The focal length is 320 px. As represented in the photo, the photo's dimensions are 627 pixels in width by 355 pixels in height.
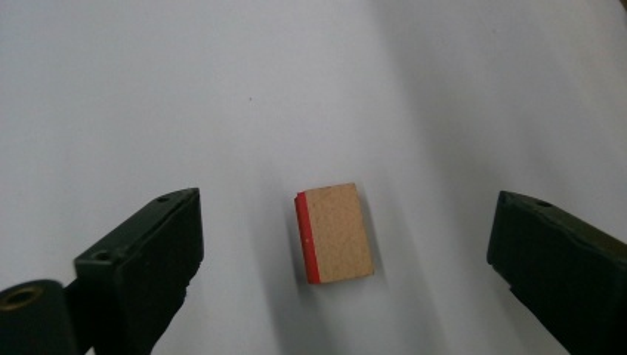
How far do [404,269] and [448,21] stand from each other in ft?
0.41

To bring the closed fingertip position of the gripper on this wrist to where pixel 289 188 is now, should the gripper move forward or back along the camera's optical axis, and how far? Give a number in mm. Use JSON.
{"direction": "forward", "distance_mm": 29}

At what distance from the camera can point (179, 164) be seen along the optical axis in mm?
145

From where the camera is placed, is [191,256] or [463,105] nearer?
[191,256]

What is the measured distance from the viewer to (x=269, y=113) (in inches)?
5.92

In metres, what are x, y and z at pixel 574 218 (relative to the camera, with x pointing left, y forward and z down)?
(-0.059, 0.072, 0.009)

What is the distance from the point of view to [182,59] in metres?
0.16

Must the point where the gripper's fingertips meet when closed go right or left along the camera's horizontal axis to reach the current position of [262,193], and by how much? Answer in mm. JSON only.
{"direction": "left", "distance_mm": 31}

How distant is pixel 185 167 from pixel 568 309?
5.47 inches

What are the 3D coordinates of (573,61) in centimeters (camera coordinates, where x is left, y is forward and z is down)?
(-12.6, 15.5, -5.6)

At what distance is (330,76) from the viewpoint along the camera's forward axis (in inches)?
6.09

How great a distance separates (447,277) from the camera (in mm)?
130

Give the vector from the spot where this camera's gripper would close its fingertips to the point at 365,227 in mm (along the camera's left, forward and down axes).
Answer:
(-14, 24, 15)

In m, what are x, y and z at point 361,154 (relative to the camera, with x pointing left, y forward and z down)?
(-0.022, 0.145, -0.010)

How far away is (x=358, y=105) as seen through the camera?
0.494 feet

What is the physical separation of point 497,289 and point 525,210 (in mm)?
68

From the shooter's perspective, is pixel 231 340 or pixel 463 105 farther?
pixel 463 105

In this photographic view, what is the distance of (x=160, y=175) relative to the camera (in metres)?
0.14

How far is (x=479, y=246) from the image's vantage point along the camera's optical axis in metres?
0.13

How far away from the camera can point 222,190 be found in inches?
5.57

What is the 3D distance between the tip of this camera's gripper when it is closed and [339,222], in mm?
14

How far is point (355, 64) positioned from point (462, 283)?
4.29 inches

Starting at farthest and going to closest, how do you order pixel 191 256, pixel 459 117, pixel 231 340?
1. pixel 459 117
2. pixel 231 340
3. pixel 191 256

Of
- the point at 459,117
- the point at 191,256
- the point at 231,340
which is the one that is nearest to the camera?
the point at 191,256

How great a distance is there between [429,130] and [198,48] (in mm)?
119

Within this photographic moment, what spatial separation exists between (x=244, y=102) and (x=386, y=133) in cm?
6.8
